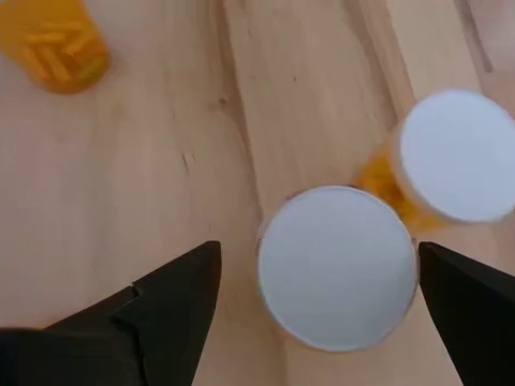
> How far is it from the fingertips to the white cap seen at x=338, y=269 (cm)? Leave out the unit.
1.5
